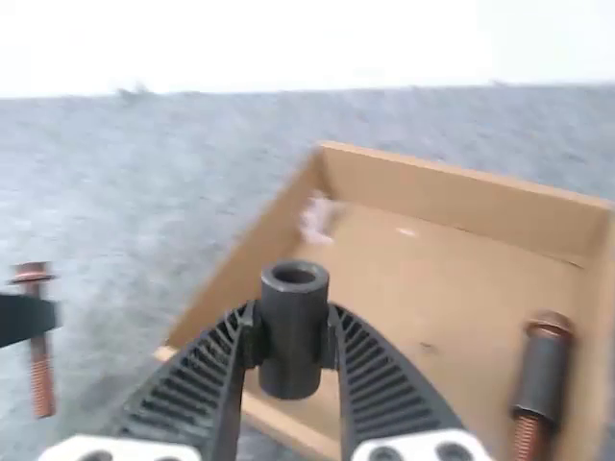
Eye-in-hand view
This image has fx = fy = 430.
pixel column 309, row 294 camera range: 109 mm
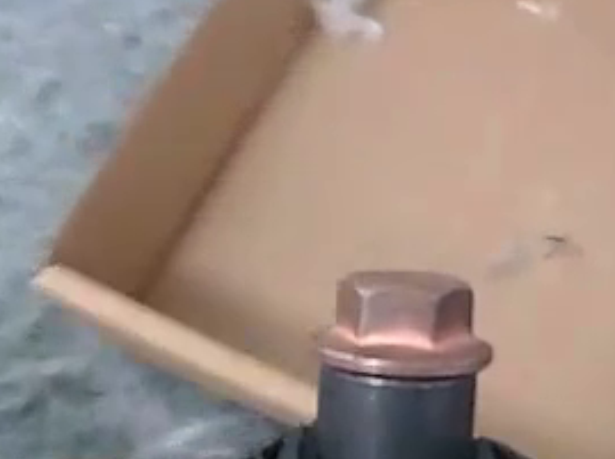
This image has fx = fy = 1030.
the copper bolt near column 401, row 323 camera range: 113 mm
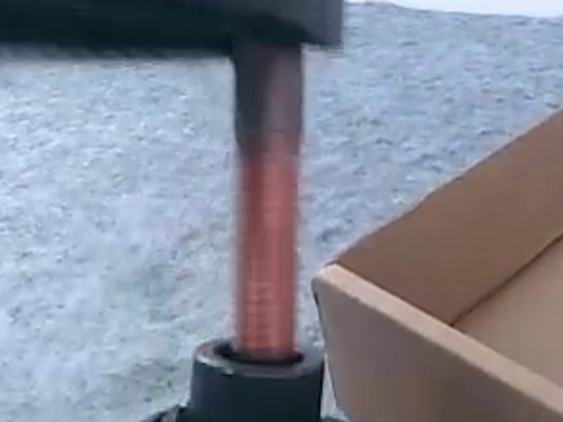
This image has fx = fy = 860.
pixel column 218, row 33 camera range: 99 mm
